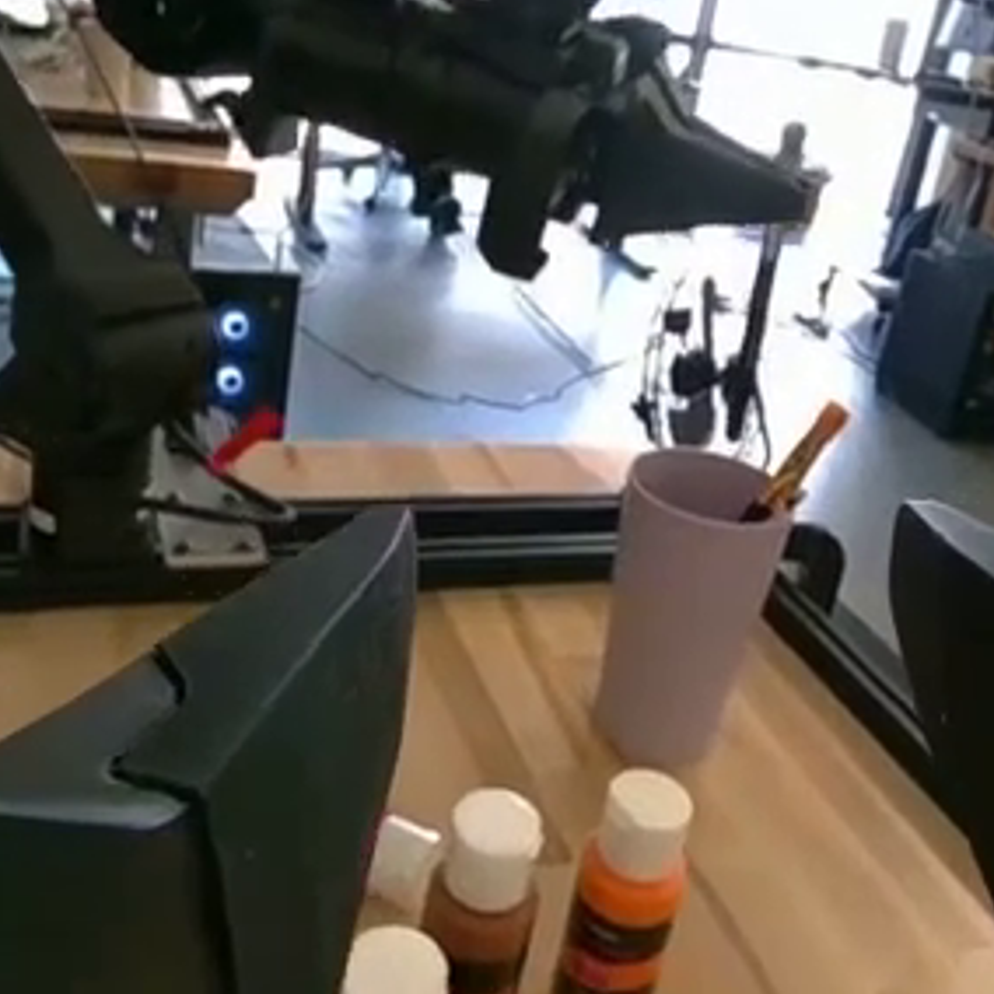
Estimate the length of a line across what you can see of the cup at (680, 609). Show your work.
True size ≈ 6.5 cm
Endpoints: (611, 596), (755, 625)
Size in pixels = √((755 - 611)² + (625 - 596)²) = 147 px
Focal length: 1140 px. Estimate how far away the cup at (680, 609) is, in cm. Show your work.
Depth = focal length × true size / size in pixels = 1140 × 6.5 / 147 = 50.4 cm
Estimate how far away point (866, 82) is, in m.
4.87
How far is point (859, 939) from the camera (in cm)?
44.6
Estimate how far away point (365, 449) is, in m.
0.78
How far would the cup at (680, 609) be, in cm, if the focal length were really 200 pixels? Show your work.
Depth = focal length × true size / size in pixels = 200 × 6.5 / 147 = 8.8 cm
